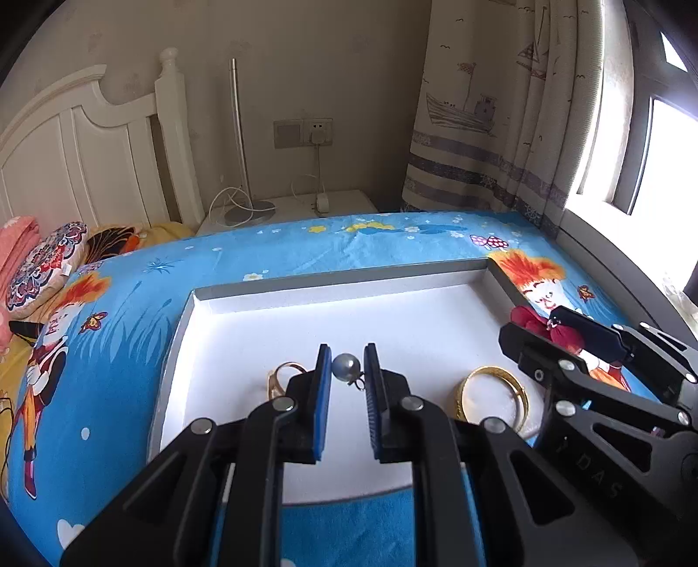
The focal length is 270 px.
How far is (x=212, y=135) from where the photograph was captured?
25.05 inches

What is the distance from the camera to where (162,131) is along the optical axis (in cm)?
52.8

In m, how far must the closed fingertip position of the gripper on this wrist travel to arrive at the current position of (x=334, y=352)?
0.072

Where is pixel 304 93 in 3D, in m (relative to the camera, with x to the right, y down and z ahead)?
(-0.126, -0.561, 0.625)

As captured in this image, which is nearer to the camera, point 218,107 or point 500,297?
point 500,297

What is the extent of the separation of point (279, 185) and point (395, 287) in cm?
68.5

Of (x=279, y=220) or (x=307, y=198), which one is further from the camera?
(x=307, y=198)

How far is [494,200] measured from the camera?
513 millimetres

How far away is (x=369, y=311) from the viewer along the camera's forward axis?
0.766 ft

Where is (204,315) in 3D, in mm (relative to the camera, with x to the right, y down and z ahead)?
(-127, 26, 214)

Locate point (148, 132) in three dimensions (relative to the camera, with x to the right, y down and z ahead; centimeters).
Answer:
(-58.9, -45.6, 53.0)

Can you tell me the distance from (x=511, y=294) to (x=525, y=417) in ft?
0.389

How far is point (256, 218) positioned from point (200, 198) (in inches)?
9.92

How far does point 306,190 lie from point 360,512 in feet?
2.762

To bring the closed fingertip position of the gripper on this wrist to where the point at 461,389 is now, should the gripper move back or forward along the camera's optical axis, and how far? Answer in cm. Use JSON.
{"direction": "forward", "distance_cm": 3.3}

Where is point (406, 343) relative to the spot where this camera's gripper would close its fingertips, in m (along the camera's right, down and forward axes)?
(0.047, 0.010, 0.076)

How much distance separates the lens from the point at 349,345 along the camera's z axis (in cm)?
20.5

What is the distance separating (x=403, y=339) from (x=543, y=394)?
0.425ft

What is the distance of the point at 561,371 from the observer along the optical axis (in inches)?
2.88

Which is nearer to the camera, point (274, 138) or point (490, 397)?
point (490, 397)

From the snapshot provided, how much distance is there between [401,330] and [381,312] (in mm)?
26

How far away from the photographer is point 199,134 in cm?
61.9

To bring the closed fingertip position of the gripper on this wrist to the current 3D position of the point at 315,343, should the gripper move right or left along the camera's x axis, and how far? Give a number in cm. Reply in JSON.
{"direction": "left", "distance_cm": 2.5}

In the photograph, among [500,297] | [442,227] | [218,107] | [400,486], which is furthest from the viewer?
[218,107]

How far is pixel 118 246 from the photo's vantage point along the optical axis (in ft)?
1.776

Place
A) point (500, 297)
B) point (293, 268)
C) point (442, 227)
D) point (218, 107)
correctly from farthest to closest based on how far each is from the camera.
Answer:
point (218, 107) → point (442, 227) → point (293, 268) → point (500, 297)

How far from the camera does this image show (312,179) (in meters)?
0.799
